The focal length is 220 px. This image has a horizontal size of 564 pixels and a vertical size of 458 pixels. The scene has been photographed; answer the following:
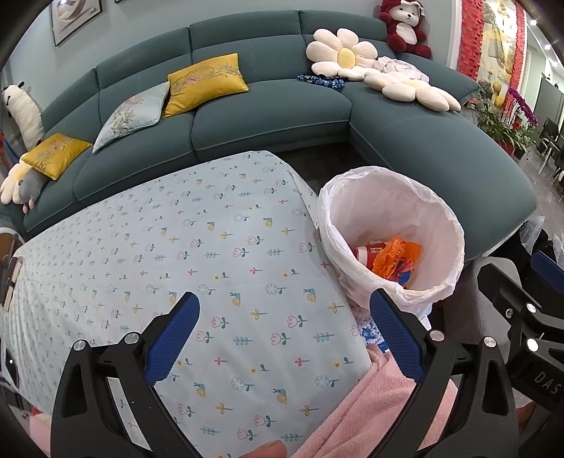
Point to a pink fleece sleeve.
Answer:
(366, 415)

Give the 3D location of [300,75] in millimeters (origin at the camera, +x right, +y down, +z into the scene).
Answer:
(108, -924, 1067)

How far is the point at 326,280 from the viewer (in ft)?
0.91

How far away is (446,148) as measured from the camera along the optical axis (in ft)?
1.71

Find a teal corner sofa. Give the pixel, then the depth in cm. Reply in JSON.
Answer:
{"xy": [267, 116], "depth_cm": 77.6}

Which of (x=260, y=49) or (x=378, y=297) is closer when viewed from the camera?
(x=378, y=297)

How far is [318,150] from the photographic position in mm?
1208

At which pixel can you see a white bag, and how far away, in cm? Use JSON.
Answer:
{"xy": [442, 215], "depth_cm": 32.0}

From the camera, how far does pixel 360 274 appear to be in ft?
0.81

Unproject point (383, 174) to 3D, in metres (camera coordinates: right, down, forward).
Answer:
(0.188, -0.103, 0.367)

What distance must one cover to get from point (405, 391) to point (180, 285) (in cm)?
32.1

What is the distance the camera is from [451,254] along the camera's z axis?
282 millimetres

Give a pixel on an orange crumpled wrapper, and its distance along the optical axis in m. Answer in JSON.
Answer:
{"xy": [394, 255], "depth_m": 0.384}

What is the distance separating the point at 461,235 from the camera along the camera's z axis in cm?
27.2

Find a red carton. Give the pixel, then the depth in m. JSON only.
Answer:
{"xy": [368, 252], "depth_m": 0.427}

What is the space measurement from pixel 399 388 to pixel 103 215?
0.65 metres

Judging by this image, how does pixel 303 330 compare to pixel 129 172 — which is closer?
pixel 303 330

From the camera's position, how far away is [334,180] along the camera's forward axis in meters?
0.35

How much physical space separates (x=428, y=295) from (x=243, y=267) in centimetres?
25.5

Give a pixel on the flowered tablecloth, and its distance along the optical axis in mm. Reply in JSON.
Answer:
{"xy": [176, 254], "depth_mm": 322}

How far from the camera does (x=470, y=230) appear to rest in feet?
1.31

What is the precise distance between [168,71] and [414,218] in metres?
1.45

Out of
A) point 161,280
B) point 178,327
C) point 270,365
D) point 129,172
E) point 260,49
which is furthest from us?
point 260,49
